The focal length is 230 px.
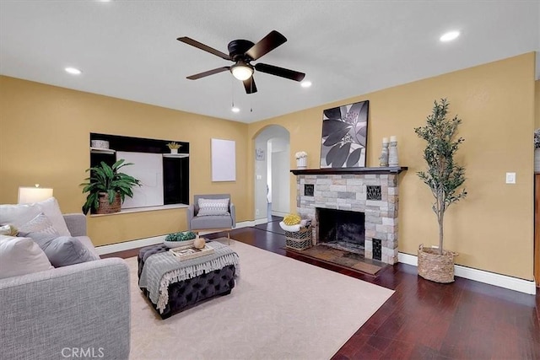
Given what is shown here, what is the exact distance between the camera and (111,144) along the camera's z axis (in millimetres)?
4328

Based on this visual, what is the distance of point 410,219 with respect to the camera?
3.46m

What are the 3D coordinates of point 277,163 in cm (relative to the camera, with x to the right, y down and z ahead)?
(24, -53, 773)

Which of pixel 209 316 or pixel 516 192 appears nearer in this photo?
pixel 209 316

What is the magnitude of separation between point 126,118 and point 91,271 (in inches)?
144

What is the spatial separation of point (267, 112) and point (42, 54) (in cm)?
348

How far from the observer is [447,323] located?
6.84 ft

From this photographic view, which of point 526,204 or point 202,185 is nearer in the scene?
point 526,204

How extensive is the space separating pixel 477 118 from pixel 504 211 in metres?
1.16

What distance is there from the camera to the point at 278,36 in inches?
69.1

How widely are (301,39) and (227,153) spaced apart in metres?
3.66

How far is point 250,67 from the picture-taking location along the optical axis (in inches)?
88.9

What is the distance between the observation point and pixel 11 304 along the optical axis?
3.66 feet

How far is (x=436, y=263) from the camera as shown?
112 inches

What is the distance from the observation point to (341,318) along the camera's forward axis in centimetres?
216

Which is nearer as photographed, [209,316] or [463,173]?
[209,316]

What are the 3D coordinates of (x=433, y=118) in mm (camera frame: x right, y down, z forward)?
(2090, -789, 2986)

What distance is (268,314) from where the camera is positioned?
7.23ft

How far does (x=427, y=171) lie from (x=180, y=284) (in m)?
3.41

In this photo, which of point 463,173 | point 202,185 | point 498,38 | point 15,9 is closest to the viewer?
point 15,9

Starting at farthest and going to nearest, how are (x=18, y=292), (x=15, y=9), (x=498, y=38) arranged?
(x=498, y=38) → (x=15, y=9) → (x=18, y=292)

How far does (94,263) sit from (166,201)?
3826mm

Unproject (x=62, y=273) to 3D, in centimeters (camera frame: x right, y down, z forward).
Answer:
(-113, 51, 127)
